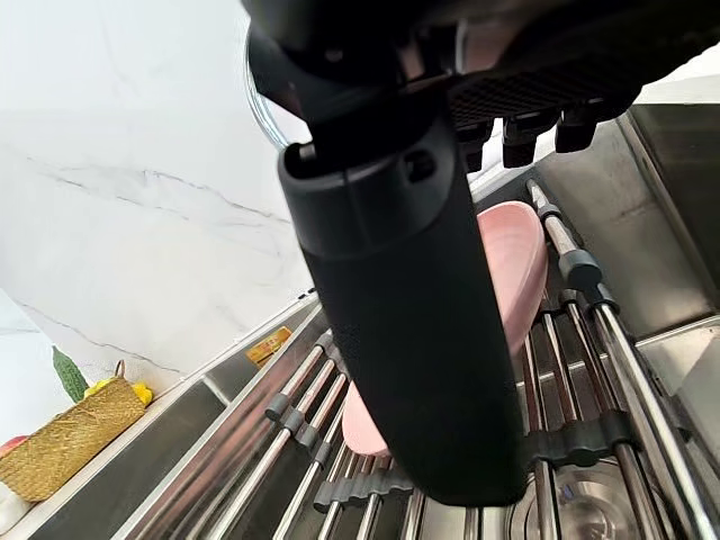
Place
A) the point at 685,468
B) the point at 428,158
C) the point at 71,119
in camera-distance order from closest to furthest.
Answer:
the point at 428,158
the point at 685,468
the point at 71,119

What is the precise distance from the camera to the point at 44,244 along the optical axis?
582 mm

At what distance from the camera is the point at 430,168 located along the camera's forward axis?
0.045 metres

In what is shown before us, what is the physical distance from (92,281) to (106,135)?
0.258m

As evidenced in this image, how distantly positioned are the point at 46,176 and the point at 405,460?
2.386 feet

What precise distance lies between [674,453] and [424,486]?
0.179 ft

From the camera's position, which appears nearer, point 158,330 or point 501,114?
point 501,114

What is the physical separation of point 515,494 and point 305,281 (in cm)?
49.5

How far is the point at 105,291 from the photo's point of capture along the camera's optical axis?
0.603m

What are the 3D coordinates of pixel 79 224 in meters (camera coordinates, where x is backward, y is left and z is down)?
(-0.560, 0.477, -0.082)

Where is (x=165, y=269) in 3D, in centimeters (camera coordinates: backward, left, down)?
(-57.1, 33.9, -0.8)

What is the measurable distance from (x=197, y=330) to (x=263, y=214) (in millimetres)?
256

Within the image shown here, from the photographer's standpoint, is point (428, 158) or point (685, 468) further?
point (685, 468)

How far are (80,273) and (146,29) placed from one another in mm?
415

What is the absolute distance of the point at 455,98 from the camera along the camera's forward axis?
5.5cm

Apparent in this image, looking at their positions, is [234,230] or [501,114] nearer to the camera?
[501,114]

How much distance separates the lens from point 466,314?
0.052m

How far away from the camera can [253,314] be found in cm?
57.9

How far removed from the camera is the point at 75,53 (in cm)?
46.6

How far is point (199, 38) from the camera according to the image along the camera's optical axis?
444 mm

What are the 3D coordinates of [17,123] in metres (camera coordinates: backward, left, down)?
(-0.510, 0.540, -0.232)

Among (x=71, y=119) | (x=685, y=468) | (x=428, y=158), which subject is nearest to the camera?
(x=428, y=158)

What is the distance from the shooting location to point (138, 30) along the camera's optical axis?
0.449 metres
